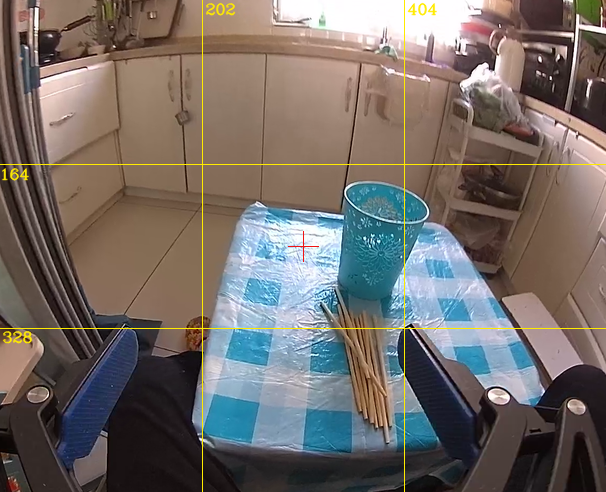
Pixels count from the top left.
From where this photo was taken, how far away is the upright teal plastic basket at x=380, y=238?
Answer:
approximately 44.6 cm
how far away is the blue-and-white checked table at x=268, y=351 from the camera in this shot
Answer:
approximately 41.5 cm
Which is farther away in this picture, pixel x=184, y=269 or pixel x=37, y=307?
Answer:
pixel x=184, y=269
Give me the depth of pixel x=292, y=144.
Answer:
approximately 130.1 cm
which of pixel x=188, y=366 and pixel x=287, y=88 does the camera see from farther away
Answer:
pixel x=287, y=88
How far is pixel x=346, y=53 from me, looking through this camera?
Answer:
approximately 106.5 cm
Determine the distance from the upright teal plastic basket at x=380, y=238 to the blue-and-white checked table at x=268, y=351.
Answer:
approximately 21.8 cm
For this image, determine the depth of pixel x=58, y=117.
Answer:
approximately 85.8 cm
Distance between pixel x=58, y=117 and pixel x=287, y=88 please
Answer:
approximately 89.4 cm
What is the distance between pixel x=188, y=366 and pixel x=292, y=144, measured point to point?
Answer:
approximately 108.7 cm
